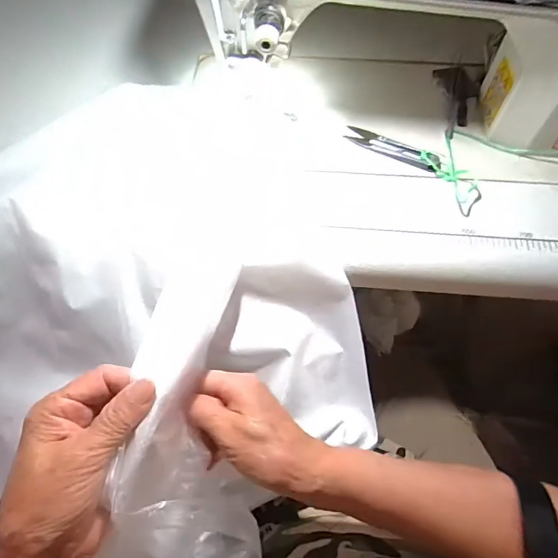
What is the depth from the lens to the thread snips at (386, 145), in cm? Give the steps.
Edges: (345, 132), (440, 166)
Physical span across the view: about 10.1 cm
Span in pixels = sqrt((440 - 345)^2 + (166 - 132)^2) = 101 px
Focal length: about 420 px
Distance = focal length * physical span / span in pixels = 420 * 10.1 / 101 = 42.0 cm
